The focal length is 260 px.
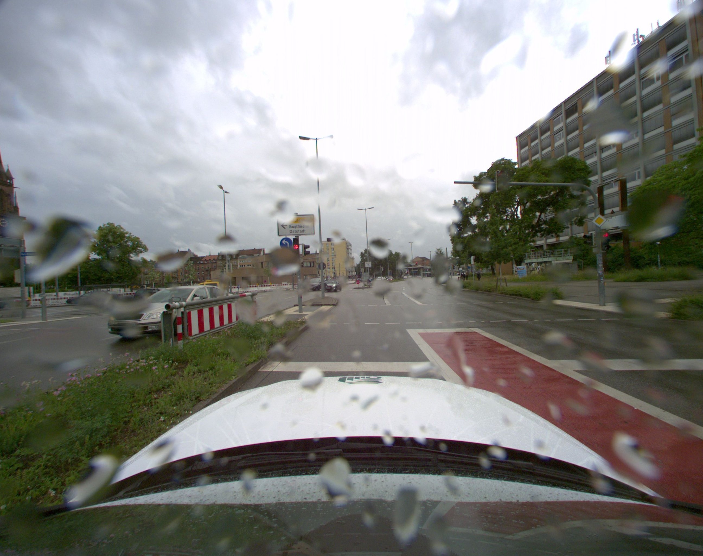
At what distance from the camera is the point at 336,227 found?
40.4 feet

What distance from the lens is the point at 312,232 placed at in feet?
40.1

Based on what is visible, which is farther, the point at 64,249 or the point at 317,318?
the point at 64,249

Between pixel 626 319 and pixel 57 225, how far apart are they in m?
106

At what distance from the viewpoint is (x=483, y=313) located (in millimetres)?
10469

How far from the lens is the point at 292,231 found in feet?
39.8

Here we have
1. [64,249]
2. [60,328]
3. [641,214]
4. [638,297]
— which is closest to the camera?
[60,328]

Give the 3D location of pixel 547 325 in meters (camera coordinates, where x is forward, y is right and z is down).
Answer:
(7.61, 5.55, 1.40)

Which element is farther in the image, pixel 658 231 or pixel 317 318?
pixel 658 231

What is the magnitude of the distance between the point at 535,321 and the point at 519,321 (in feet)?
1.59

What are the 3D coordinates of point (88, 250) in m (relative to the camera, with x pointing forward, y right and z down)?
(71.24, -72.54, -6.96)

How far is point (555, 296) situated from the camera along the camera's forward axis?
1451cm

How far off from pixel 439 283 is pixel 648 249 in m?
34.2

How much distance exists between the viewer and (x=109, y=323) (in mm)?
10824

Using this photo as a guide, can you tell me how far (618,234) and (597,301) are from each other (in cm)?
5473

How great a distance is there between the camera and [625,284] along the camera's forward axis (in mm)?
18390

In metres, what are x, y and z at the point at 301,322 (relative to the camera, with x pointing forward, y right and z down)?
(8.76, -1.83, 1.50)

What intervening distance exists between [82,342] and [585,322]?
14.5m

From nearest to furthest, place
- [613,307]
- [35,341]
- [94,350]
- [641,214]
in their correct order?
[94,350] → [35,341] → [613,307] → [641,214]

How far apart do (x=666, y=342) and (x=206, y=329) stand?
9.83m

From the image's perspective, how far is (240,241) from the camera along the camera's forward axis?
11.5 m

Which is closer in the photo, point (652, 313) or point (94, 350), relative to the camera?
point (94, 350)

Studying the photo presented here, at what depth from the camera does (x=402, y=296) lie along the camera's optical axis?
20832 millimetres
